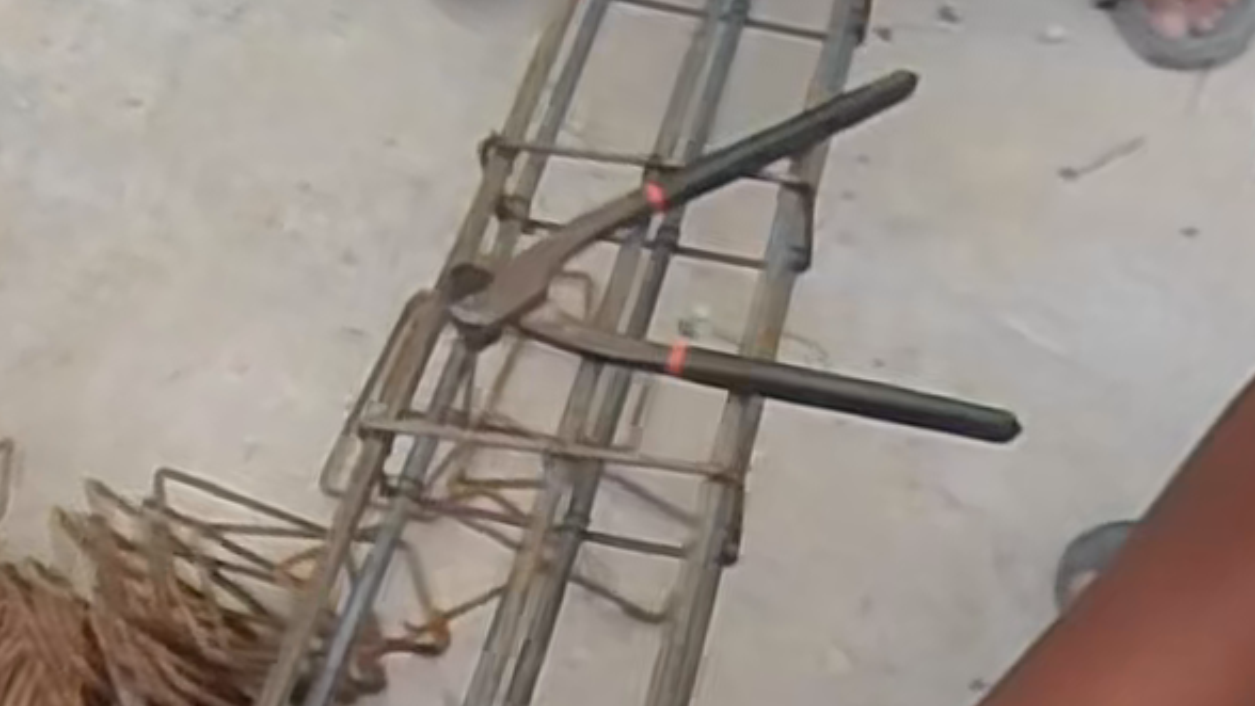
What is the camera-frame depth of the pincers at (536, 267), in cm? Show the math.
Edges: (441, 285), (1017, 434)
True span across the view ≈ 23.7 cm
Span in the image = √((1017 - 441)² + (434 - 285)²) = 595 px
Focal length ≈ 1550 px
Depth = focal length × true span / span in the image = 1550 × 23.7 / 595 = 61.7 cm
